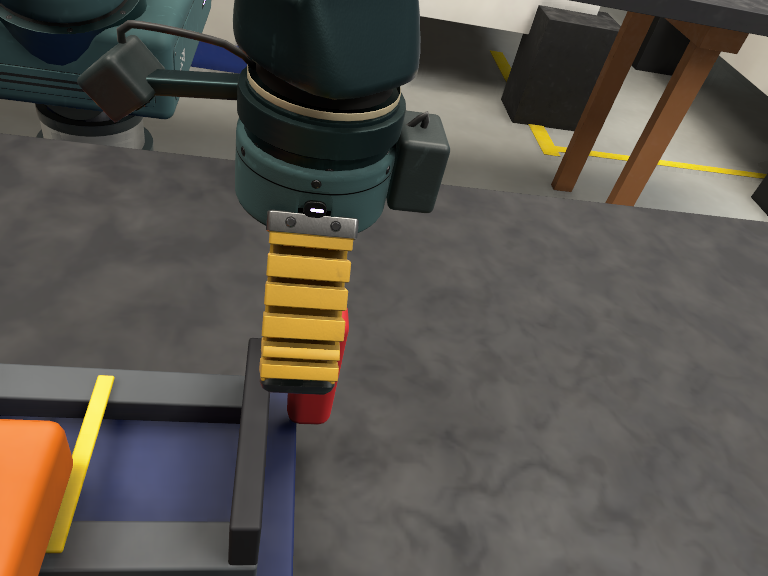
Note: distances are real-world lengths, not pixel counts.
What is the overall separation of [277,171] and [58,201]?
40.6cm

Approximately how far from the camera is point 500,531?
397 mm

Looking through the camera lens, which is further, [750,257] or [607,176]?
[607,176]

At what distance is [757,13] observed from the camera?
4.874ft

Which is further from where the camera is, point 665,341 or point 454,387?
point 665,341

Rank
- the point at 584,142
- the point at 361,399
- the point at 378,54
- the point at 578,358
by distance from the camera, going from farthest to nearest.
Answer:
the point at 584,142
the point at 578,358
the point at 361,399
the point at 378,54

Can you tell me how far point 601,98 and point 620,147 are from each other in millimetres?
759

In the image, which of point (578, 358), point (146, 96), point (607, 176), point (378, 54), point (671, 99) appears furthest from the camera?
point (607, 176)

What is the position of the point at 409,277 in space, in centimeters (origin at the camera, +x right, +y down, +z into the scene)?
(2.4, -1.0, 56.8)

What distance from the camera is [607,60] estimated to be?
2123mm

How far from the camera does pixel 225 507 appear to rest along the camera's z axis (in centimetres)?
35.2

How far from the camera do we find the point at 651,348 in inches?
22.00

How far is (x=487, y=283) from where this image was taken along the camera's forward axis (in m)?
0.583

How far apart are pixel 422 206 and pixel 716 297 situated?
19.46 inches

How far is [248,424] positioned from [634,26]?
214.4 cm

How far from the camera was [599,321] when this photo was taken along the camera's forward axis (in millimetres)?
573

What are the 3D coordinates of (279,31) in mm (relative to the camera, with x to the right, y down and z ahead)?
(-36, -89, 209)

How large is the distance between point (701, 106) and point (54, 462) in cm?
392.5

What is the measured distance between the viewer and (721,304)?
630mm

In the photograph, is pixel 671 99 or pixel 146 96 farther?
pixel 671 99

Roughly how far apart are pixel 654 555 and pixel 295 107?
0.374 m

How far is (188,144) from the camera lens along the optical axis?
2199mm

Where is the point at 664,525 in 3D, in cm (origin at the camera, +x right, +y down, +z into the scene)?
(19.7, 16.7, 42.4)
